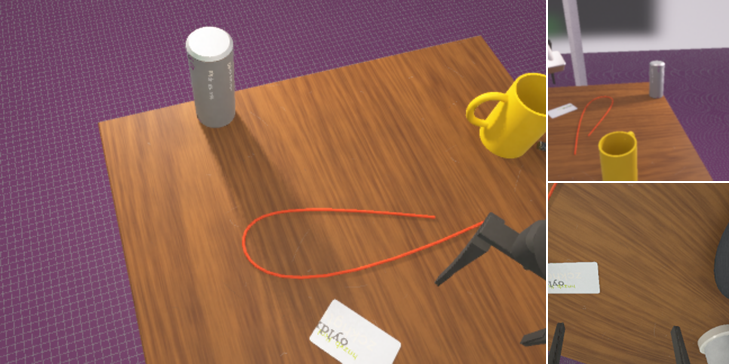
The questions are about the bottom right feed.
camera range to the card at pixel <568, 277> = 0.249 m.
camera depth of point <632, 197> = 0.194 m.
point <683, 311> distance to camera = 0.322 m.
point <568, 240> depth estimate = 0.216 m.
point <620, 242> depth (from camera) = 0.226 m.
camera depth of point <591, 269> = 0.245 m.
